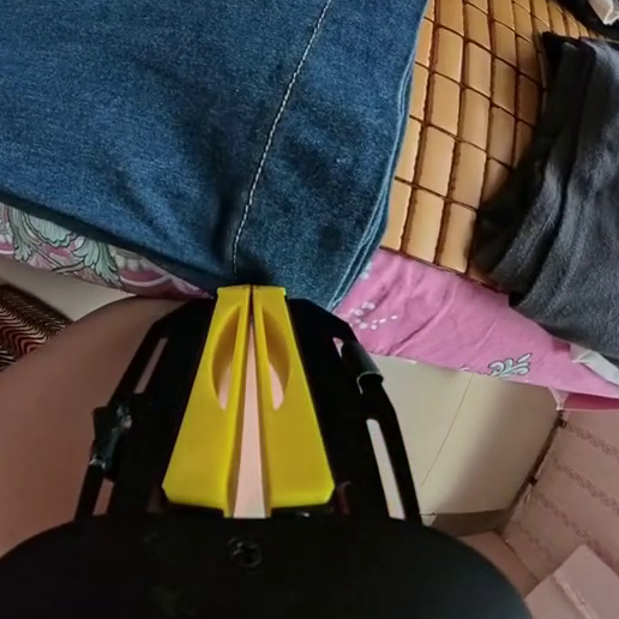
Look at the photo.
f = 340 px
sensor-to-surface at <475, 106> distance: 0.179 metres
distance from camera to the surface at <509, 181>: 0.188 metres
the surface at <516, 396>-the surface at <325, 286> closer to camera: The surface at <325, 286>
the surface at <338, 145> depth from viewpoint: 0.144 metres
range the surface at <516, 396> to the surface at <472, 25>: 1.035 metres
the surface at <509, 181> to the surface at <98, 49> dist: 0.250 metres
